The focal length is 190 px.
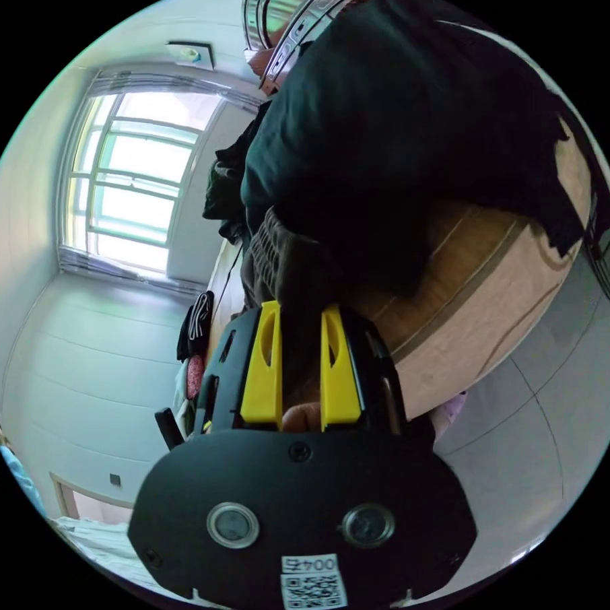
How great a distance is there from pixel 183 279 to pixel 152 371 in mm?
1406

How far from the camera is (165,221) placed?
1.91 metres

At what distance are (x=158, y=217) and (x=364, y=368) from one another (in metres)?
2.85

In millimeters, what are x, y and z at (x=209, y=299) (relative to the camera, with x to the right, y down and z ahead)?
(-650, -39, 1184)

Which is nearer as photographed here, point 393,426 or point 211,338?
point 393,426

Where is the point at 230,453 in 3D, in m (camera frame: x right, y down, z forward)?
(-0.022, 0.043, 0.042)

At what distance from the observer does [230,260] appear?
94.5cm

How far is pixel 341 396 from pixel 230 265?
949mm

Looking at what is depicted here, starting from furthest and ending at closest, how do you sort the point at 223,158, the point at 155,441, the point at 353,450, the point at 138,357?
the point at 138,357, the point at 155,441, the point at 223,158, the point at 353,450

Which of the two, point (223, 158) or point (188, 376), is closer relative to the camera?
point (223, 158)

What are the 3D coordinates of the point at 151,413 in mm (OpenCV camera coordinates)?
(-1493, 1038, 1259)

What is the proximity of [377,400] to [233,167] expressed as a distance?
0.51 m

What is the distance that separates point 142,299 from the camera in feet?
6.84

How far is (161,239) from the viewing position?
2.02 m

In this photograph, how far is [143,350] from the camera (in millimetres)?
1656

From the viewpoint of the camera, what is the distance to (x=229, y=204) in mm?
409

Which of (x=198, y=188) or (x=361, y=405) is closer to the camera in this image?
(x=361, y=405)

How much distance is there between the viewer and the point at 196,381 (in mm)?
1017

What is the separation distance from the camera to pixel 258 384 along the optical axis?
0.222 ft

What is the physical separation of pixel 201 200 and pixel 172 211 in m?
0.40

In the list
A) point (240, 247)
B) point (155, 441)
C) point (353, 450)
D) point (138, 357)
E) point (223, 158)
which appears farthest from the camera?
point (138, 357)

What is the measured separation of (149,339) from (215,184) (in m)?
2.30

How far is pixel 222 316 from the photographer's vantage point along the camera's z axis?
80.6 cm
